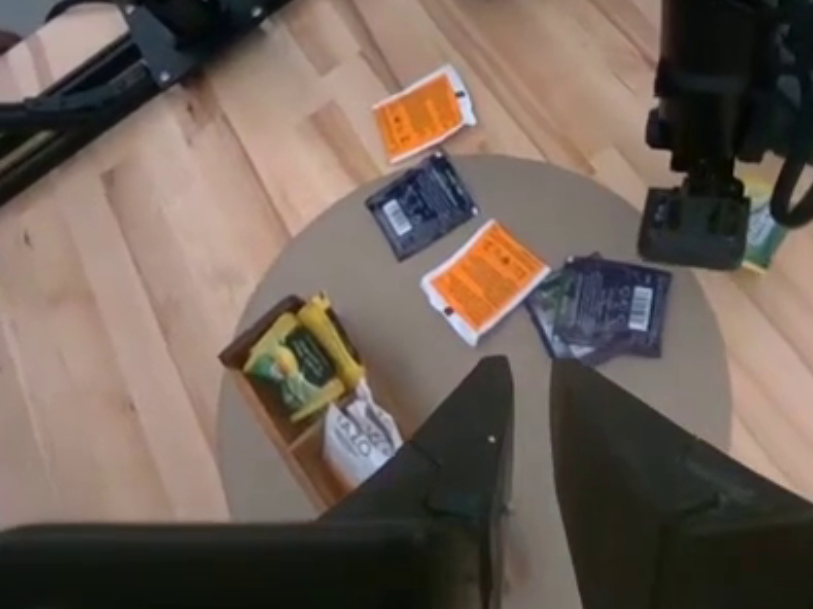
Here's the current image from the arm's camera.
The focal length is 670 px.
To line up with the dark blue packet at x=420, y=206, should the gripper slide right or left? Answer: left
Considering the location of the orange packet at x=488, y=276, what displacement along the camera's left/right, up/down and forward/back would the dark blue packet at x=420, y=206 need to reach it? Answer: right: 5.3 cm, down: 5.6 cm, back: 3.4 cm
